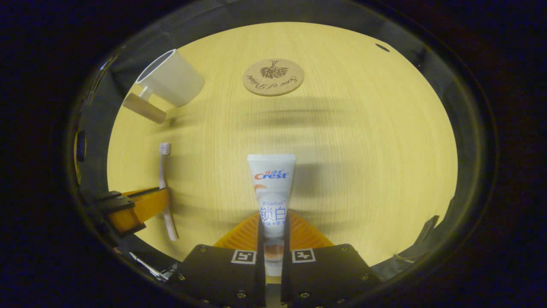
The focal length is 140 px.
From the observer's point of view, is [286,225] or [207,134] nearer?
[286,225]

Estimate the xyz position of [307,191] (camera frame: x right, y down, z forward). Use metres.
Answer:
(0.037, 0.042, 0.142)

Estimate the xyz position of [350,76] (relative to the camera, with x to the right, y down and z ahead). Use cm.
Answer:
(12.3, -14.9, 16.0)

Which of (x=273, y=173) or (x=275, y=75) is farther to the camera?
(x=275, y=75)

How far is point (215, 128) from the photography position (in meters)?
0.166

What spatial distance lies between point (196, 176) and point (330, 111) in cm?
19.8

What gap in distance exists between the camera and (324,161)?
0.477 ft

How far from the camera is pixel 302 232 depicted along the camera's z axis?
9.8cm

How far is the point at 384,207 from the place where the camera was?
0.126 meters

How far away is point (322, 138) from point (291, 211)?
99 millimetres

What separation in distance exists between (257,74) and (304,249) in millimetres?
239

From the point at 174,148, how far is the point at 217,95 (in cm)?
11.3

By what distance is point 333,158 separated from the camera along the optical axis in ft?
0.475

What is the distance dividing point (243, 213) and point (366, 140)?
0.181m

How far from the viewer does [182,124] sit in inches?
6.87

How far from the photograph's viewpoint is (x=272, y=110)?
0.162 metres

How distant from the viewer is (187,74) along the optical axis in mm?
136

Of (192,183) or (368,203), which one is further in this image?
(192,183)

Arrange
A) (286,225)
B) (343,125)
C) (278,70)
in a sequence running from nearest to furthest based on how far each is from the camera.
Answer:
(286,225) < (343,125) < (278,70)

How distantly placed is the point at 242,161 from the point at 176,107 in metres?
0.174

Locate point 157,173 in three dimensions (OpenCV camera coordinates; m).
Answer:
(-0.194, 0.030, 0.166)

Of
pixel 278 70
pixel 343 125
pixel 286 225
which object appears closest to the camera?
pixel 286 225

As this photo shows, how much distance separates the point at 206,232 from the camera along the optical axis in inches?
5.71
